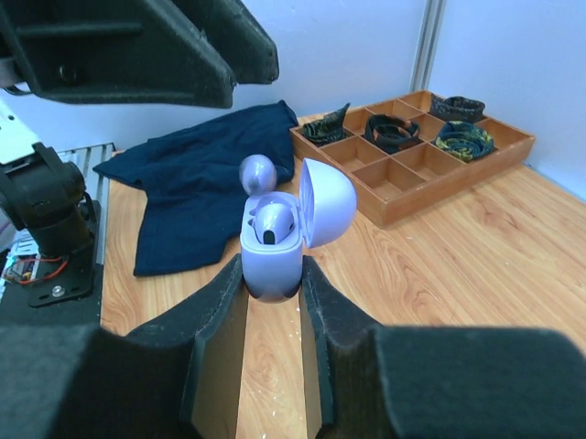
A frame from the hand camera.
In camera coordinates, the point at (78, 48) has a depth of 12.8 centimetres.
The point at (111, 76) has a depth from the camera of 12.8 centimetres.
With the point at (126, 17) set to zero depth, the point at (137, 236) sits at 40.9 centimetres.
Depth comparison of the point at (310, 101) and the point at (470, 231): the farther is the point at (310, 101).
The depth at the point at (88, 221) is 53.7 centimetres.
Straight-line distance, the point at (470, 231) to the point at (137, 236): 48.1 centimetres.
